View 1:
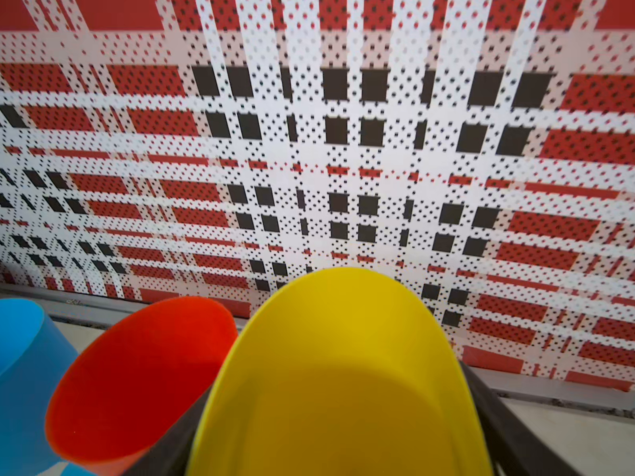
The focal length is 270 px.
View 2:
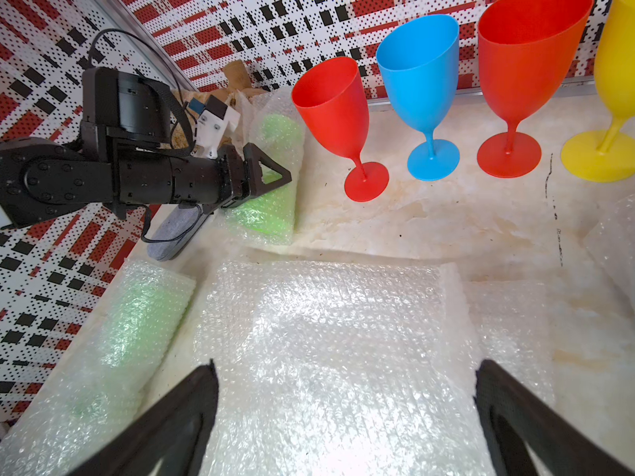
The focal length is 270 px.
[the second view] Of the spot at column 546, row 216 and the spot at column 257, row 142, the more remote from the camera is the spot at column 257, row 142.
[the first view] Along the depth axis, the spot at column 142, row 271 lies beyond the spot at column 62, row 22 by 0.178 m.
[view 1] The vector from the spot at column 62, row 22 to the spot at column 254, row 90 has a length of 0.155 m.
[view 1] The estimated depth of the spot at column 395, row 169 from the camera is 0.224 m.
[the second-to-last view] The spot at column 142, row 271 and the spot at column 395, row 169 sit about 0.373 m from each other.
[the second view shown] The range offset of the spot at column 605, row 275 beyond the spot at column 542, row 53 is 0.039 m.
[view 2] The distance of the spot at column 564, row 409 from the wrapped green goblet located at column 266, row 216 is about 0.383 m.
